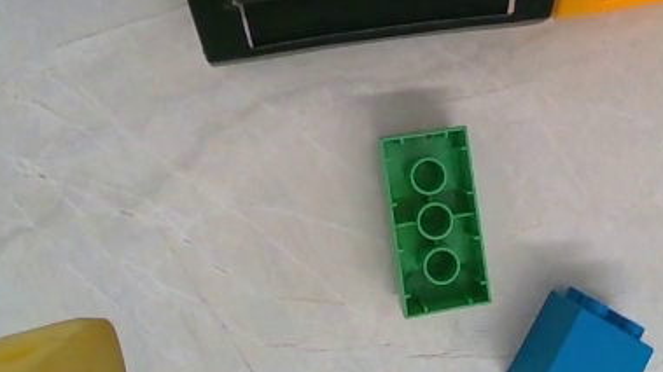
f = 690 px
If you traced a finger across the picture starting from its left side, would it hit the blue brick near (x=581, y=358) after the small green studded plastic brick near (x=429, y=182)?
Yes
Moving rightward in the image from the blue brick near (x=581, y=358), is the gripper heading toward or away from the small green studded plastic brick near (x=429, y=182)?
Away from
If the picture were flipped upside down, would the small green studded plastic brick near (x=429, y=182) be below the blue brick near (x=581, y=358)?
Yes
